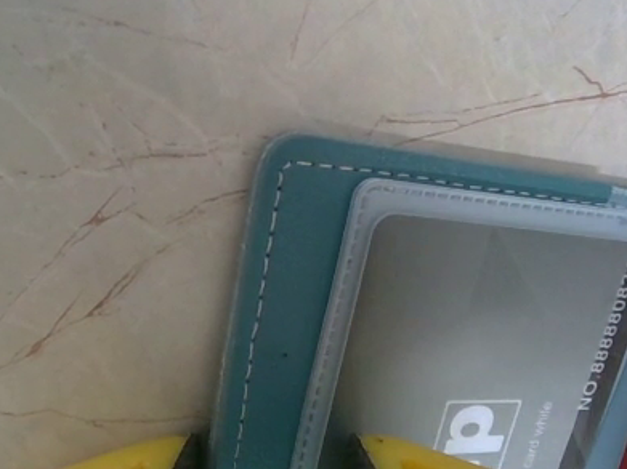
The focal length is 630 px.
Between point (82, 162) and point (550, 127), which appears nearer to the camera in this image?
point (82, 162)

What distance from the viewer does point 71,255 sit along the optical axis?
7.4 centimetres

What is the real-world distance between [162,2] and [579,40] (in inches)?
2.38

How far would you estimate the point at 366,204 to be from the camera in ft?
0.281

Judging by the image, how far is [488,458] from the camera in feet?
0.359

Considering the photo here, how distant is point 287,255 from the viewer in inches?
3.28

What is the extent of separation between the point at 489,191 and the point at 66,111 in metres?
0.060

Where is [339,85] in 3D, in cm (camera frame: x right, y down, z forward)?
(0.3, -1.9, 8.1)

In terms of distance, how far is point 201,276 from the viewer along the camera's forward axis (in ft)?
0.269

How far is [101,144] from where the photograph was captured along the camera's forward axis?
0.235 feet

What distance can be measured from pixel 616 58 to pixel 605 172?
1.8 cm

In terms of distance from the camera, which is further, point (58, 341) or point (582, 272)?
point (582, 272)

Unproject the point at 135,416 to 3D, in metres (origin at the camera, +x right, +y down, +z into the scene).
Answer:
(-0.025, 0.025, 0.085)

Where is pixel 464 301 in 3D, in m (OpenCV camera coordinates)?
(0.023, 0.010, 0.097)

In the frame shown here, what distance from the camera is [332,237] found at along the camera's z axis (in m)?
0.085

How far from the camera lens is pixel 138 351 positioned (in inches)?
3.24

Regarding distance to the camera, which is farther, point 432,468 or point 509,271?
point 509,271

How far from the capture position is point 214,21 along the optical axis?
0.072 m

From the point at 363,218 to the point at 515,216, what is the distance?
0.026m

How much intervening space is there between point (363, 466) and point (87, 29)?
64 mm
